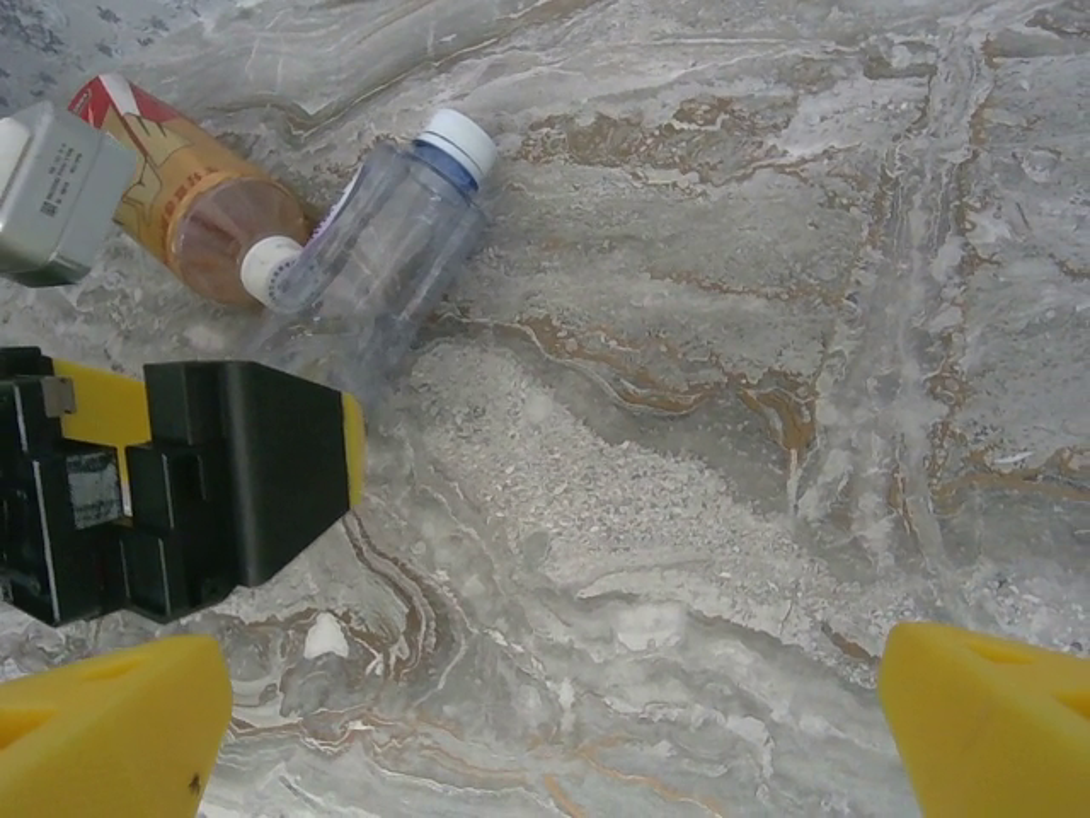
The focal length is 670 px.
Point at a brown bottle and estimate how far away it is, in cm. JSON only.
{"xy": [191, 208], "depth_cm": 28.5}
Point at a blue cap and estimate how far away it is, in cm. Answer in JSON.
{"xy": [457, 144], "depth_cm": 27.2}
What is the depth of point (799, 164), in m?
0.257
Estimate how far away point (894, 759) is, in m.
0.189
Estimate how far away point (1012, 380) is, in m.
0.207
